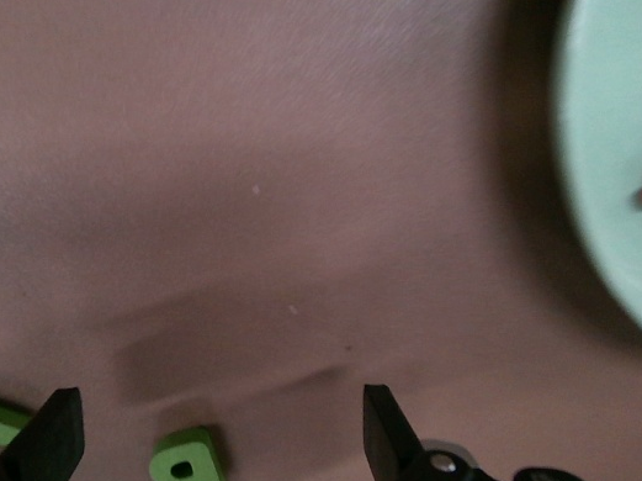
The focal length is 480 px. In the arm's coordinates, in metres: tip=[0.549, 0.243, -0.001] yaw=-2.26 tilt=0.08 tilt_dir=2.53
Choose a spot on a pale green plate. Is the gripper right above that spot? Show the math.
Pale green plate: at (601, 170)
Going straight down, the gripper lands at: (223, 391)
Gap right in the picture ≈ 0.117 m
Gap up in the picture ≈ 0.077 m
Picture right, in the arm's axes = (cos(yaw), sin(yaw)) = (cos(-2.26), sin(-2.26)) = (-0.636, -0.772)
Picture up, in the arm's axes = (-sin(yaw), cos(yaw)) = (0.772, -0.636)
Move = gap right × picture right + gap up × picture up = 0.117 × (-0.636, -0.772) + 0.077 × (0.772, -0.636) = (-0.015, -0.139) m
Goal = tip + move = (0.549, 0.243) + (-0.015, -0.139) = (0.534, 0.104) m
Length of the move = √((-0.015)² + (-0.139)²) = 0.140 m
Lined up (within 0.02 m)? 0.140 ≥ 0.02, so no
